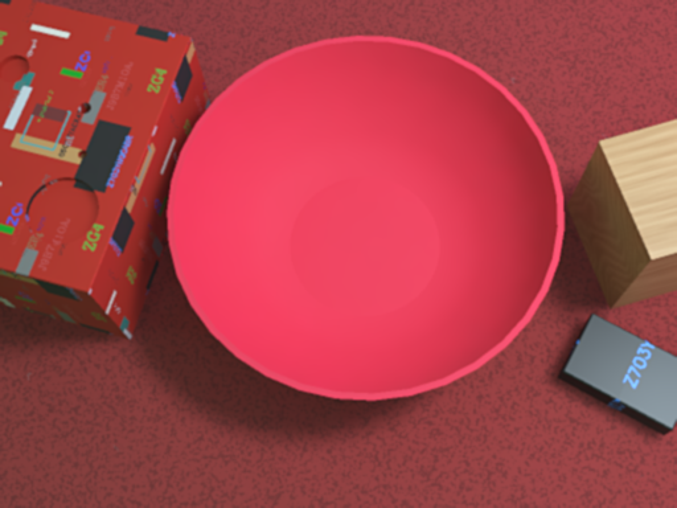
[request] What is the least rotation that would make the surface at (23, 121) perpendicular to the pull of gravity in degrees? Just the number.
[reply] 0
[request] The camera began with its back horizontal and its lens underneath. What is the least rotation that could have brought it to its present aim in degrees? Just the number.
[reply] 21
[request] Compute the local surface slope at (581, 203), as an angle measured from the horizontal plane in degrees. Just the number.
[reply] 90
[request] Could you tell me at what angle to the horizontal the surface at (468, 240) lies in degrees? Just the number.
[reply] 35
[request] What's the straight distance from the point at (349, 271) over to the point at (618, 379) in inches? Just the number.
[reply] 6
